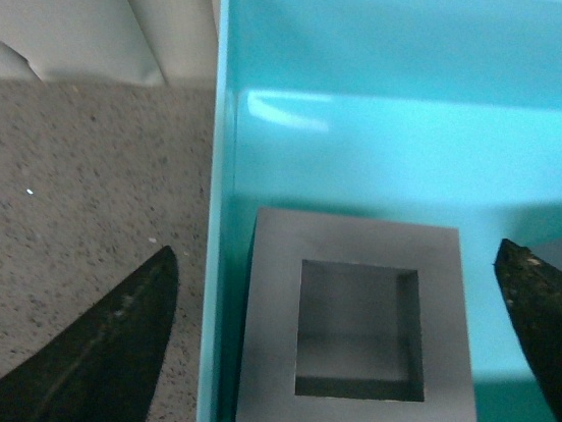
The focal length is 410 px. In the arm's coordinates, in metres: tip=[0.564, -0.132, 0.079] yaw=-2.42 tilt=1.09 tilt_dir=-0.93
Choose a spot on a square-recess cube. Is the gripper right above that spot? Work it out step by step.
Square-recess cube: pixel (356, 335)
Going straight down, the gripper lands at: (292, 318)
Error right in the image ≈ 0.027 m
Error up in the image ≈ -0.004 m
Image right, in the arm's axes = (cos(yaw), sin(yaw)) = (cos(-2.42), sin(-2.42)) = (-0.751, -0.661)
Image up, in the arm's axes = (-sin(yaw), cos(yaw)) = (0.661, -0.751)
Move = error right · image right + error up · image up = 0.027 · (-0.751, -0.661) + (-0.004) · (0.661, -0.751) = (-0.023, -0.015) m
Target = tip + move = (0.564, -0.132) + (-0.023, -0.015) = (0.541, -0.147) m
Distance to move = √((-0.023)² + (-0.015)²) = 0.027 m
Lined up (within 0.02 m)? 0.027 ≥ 0.02, so no
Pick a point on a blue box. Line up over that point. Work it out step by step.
Blue box: pixel (386, 95)
Going straight down, the gripper lands at: (292, 318)
Error right in the image ≈ 0.075 m
Error up in the image ≈ 0.173 m
Image right, in the arm's axes = (cos(yaw), sin(yaw)) = (cos(-2.42), sin(-2.42)) = (-0.751, -0.661)
Image up, in the arm's axes = (-sin(yaw), cos(yaw)) = (0.661, -0.751)
Move = error right · image right + error up · image up = 0.075 · (-0.751, -0.661) + 0.173 · (0.661, -0.751) = (0.058, -0.179) m
Target = tip + move = (0.564, -0.132) + (0.058, -0.179) = (0.622, -0.311) m
Distance to move = √(0.058² + (-0.179)²) = 0.188 m
Lined up before the move (within 0.02 m)? 0.188 ≥ 0.02, so no
